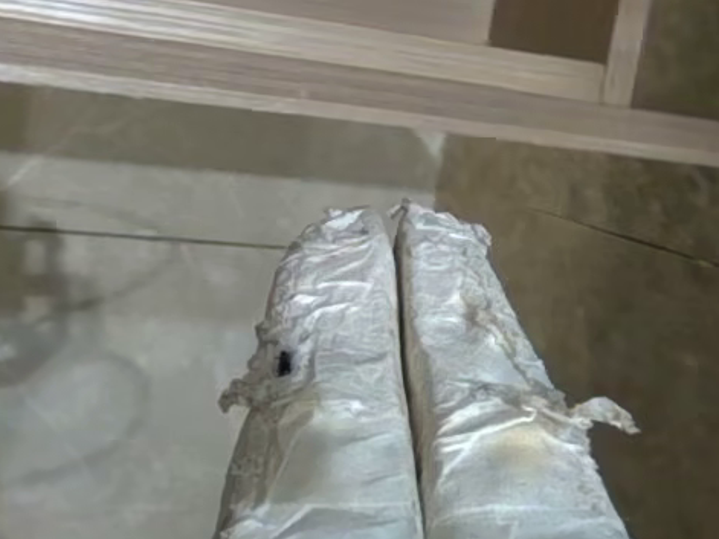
Estimate the true distance between the floor located at (57, 388) and the spot at (220, 145). [centimetres] Just the number.
22.7
Between the spot at (124, 222) and the spot at (106, 388), how far is it, in centimetres? Just the number.
13.5
What's the distance to the floor located at (57, 388) from the camera position, in centimetres? Just the number.
74.4
Range to the spot at (220, 145), in centimetres? Just the number.
75.2
Kindly provide the distance between the spot at (84, 112) and the spot at (156, 260). [centimetres] Just the number.
12.4
Tell me the distance from the camera to the spot at (124, 222). [centimetres] Just the number.
73.0
